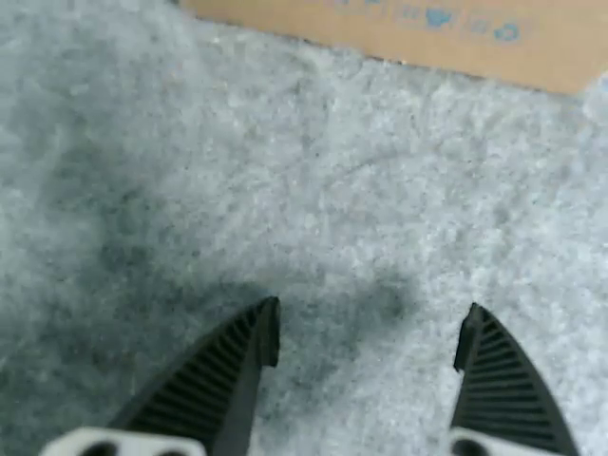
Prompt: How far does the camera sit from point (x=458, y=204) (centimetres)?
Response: 14.6 centimetres

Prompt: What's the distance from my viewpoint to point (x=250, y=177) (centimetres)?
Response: 14.6 centimetres

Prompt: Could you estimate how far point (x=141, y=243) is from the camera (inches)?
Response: 5.5 inches

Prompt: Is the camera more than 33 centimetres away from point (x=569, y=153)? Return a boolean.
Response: false

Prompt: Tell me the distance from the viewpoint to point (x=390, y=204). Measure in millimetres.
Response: 146 millimetres

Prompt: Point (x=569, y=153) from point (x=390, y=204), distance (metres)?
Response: 0.066 metres

